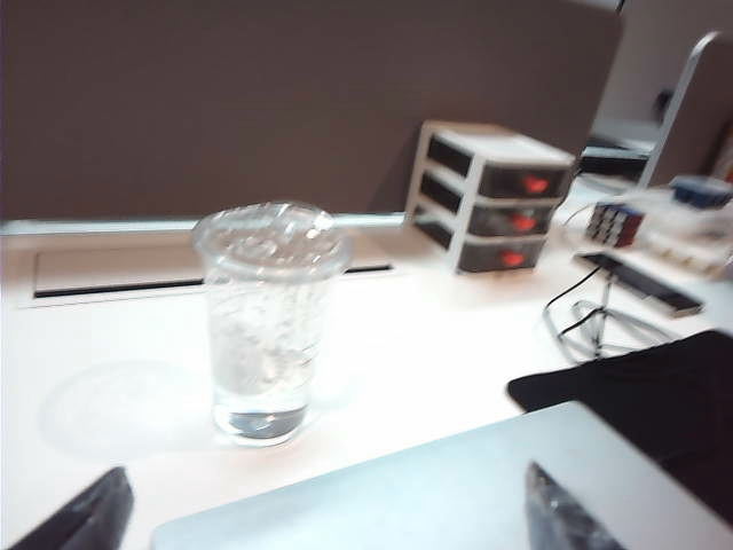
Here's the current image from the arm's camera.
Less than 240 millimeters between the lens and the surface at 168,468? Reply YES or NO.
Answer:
NO
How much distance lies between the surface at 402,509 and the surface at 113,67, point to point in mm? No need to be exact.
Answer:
491
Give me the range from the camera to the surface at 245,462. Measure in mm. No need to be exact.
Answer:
342
